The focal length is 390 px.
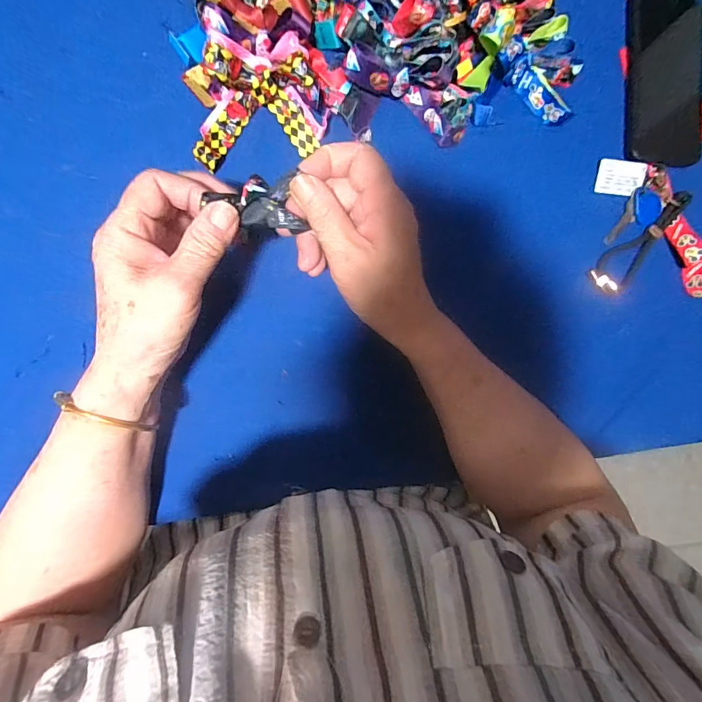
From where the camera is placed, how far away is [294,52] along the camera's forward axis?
301mm

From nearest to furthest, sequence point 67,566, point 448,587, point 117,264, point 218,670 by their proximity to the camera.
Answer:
1. point 218,670
2. point 448,587
3. point 117,264
4. point 67,566

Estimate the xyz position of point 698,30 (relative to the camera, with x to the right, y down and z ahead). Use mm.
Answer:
(342, -315, 379)

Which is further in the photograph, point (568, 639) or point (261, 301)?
point (261, 301)

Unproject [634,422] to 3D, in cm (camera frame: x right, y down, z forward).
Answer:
(29.0, 7.4, 39.1)

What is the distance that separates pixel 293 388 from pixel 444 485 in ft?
0.584

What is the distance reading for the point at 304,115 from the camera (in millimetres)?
334

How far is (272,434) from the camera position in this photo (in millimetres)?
344

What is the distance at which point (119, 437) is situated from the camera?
0.861 feet

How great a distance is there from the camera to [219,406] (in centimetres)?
34.0

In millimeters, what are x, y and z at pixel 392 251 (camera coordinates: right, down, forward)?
(27, -65, 254)

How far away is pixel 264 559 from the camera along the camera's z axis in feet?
0.657

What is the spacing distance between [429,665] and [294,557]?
0.258 feet

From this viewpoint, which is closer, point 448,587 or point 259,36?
point 448,587

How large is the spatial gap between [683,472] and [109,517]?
170.0 cm

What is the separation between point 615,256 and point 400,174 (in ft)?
0.756

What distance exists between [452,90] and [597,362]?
0.294 metres

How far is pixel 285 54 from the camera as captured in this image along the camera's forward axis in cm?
30.5

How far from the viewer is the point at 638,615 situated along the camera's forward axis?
20.3cm

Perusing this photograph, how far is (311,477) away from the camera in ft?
1.124

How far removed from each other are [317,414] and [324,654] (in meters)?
0.189

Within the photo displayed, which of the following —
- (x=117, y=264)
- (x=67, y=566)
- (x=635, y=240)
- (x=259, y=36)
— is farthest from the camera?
(x=635, y=240)

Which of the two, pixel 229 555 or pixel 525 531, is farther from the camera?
pixel 525 531
